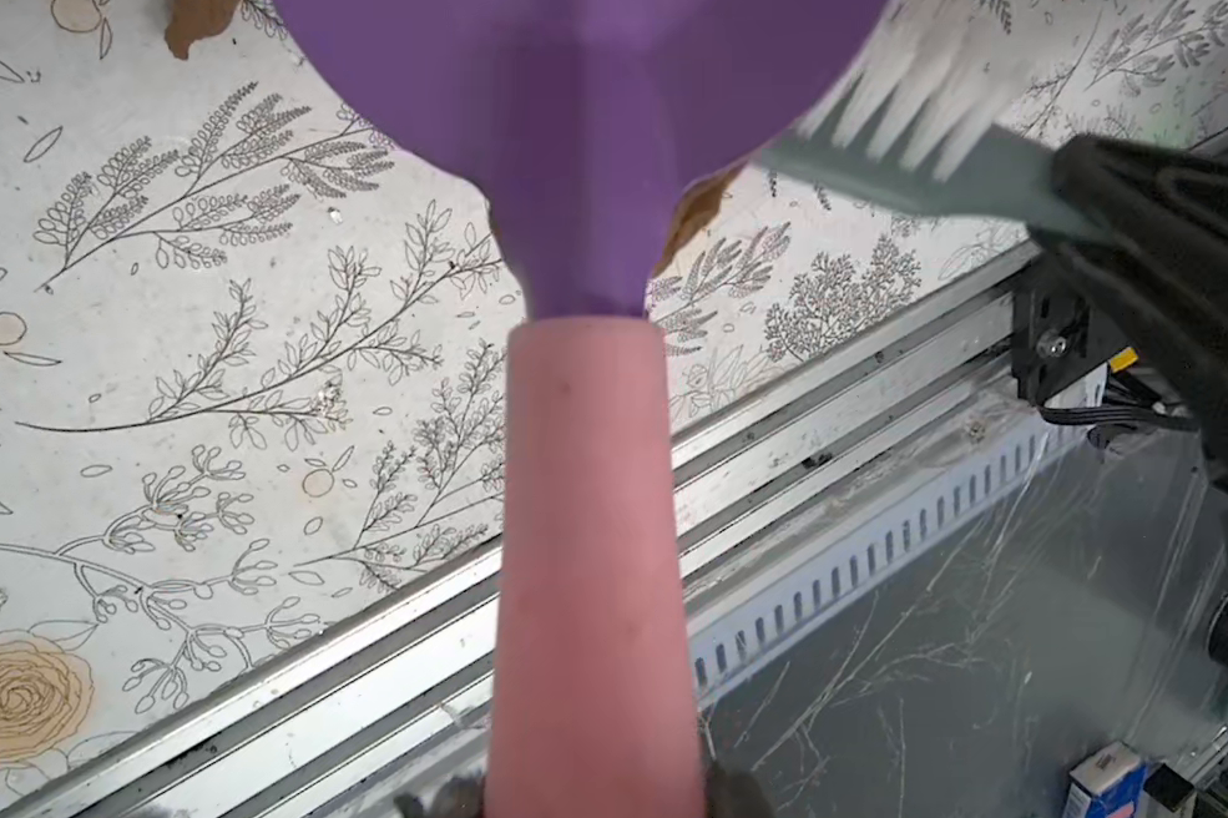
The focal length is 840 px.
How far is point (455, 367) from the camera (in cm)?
26.7
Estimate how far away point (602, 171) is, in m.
0.088
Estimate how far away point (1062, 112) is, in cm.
37.0
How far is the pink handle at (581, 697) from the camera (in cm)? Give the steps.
Actual span ≈ 1.9 cm
Edges: (494, 697), (695, 697)
Apparent span = 695 - 494 = 201 px
Depth = focal length * actual span / apparent span = 840 * 1.9 / 201 = 7.9 cm
